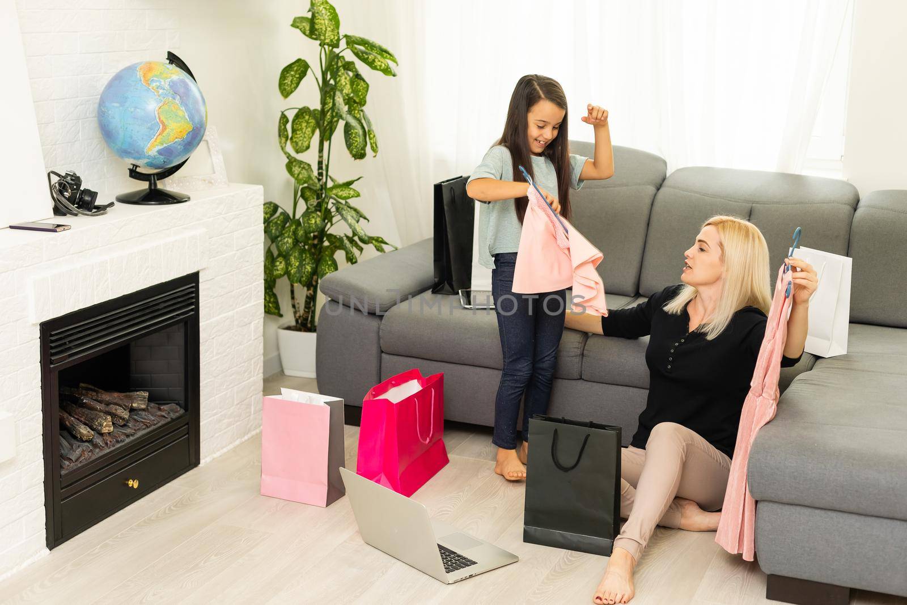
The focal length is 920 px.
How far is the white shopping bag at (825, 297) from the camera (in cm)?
278.9
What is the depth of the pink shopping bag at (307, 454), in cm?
267.8
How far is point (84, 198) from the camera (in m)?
2.504
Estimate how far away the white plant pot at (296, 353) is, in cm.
377.7
